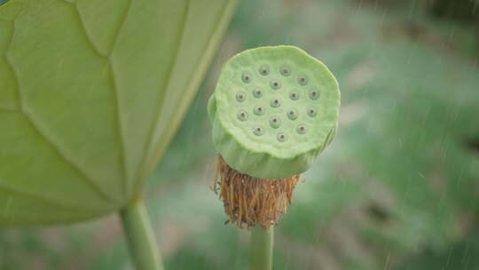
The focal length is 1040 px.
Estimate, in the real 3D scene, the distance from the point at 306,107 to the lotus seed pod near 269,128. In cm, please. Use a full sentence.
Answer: The segment joining the point at 306,107 and the lotus seed pod near 269,128 has a length of 2.7 cm.
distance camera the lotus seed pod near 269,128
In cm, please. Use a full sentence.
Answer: The picture puts the lotus seed pod near 269,128 at a depth of 64.2 cm.
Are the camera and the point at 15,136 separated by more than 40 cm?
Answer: Yes
